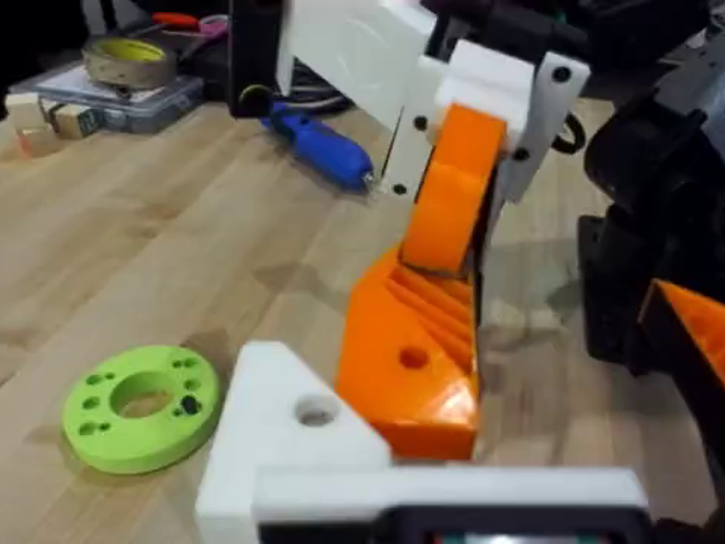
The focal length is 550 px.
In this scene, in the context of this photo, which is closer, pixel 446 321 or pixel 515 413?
pixel 446 321

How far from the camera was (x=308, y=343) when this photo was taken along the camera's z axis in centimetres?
40.4

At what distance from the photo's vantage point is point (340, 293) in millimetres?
452

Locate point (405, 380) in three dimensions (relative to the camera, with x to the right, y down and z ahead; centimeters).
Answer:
(1.1, 2.7, 13.6)

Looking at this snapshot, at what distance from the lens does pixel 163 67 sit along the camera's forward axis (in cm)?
71.3

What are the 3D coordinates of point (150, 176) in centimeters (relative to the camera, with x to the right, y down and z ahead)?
(-22.7, -10.3, 60.3)

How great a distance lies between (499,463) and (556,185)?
0.39m

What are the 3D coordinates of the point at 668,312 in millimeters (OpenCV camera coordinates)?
(90, 12, 158)

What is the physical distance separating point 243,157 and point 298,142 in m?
0.07

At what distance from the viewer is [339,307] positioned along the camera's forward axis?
0.44 meters

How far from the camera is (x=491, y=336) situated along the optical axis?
41.7 centimetres

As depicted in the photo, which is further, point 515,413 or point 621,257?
point 621,257

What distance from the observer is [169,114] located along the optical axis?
0.70 m

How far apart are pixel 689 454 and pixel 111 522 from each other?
34.1cm

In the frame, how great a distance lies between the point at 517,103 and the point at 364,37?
0.367 ft

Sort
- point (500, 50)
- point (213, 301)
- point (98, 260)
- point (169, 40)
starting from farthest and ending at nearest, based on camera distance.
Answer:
point (169, 40) → point (98, 260) → point (213, 301) → point (500, 50)

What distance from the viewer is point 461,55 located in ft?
0.68

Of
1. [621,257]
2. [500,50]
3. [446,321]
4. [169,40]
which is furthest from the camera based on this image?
[169,40]

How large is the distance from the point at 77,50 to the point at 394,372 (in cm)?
264.6

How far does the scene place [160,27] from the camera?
32.97 inches

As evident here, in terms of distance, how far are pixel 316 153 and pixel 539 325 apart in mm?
305

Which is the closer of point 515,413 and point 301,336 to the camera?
point 515,413

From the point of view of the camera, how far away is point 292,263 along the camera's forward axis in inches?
18.99
